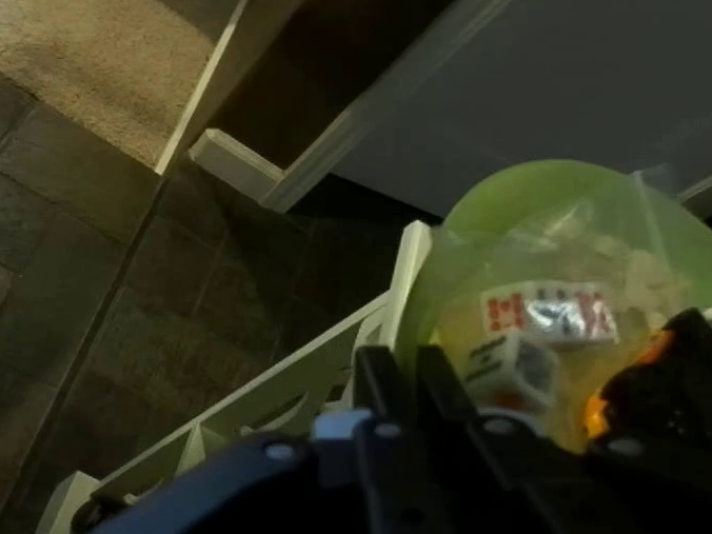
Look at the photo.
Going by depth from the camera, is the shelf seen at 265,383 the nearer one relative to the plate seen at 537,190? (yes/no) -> no
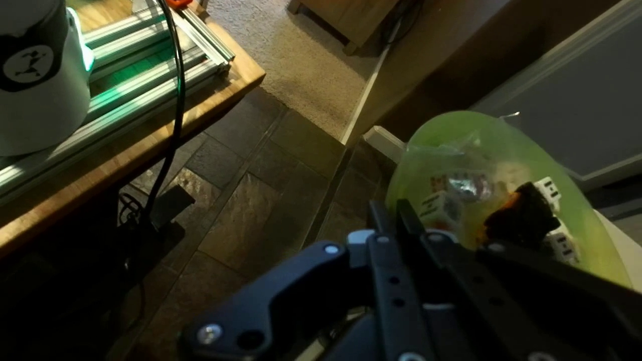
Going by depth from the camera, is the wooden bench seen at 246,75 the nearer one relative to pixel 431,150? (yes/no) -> no
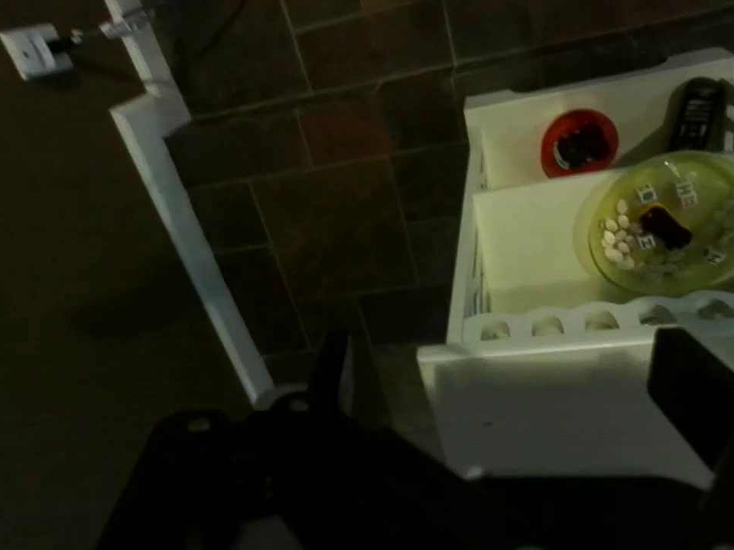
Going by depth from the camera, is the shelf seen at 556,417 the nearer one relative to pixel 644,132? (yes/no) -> yes
